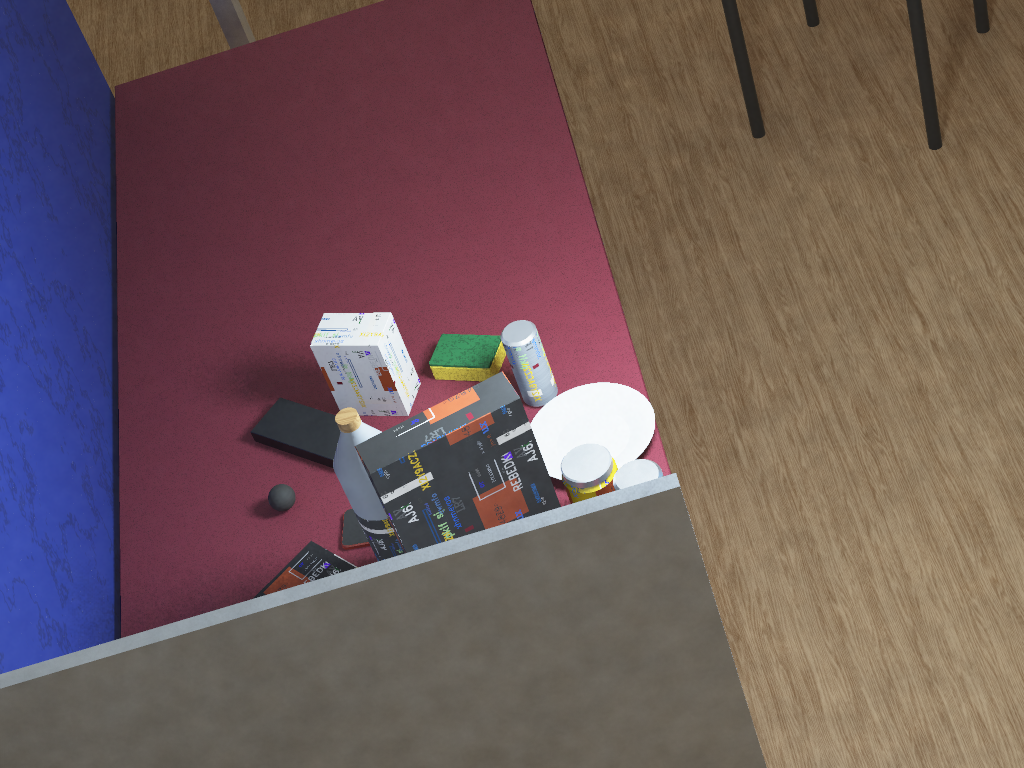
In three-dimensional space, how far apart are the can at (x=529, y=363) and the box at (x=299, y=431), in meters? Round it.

0.4m

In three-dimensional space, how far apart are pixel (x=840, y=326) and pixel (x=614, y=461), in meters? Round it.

1.2m

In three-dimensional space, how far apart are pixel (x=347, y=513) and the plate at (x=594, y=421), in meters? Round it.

0.4m

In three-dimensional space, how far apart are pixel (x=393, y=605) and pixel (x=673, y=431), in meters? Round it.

1.6m

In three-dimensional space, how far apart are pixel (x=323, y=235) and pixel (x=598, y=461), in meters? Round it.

0.9m

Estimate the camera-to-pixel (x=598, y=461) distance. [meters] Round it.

2.7m

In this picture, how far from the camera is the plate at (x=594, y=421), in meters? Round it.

2.9m

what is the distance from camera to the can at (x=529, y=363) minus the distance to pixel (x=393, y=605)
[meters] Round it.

0.7m

